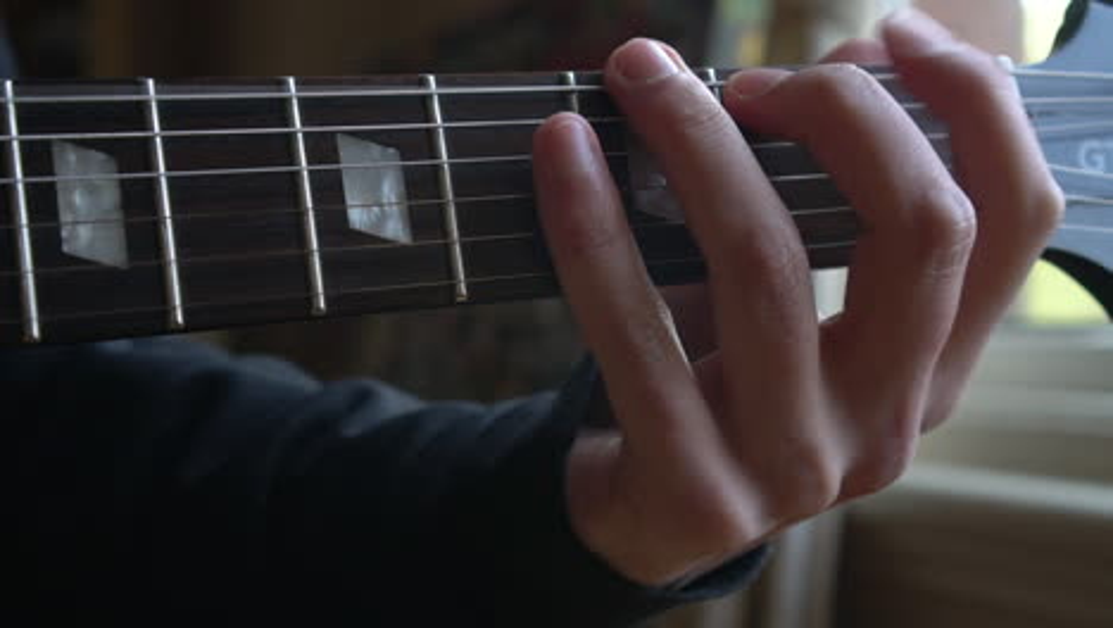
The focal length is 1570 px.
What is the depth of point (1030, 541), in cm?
42.9
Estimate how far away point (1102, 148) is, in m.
0.38
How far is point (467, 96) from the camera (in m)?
0.33
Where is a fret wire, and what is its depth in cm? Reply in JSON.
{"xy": [165, 212], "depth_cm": 30.8}
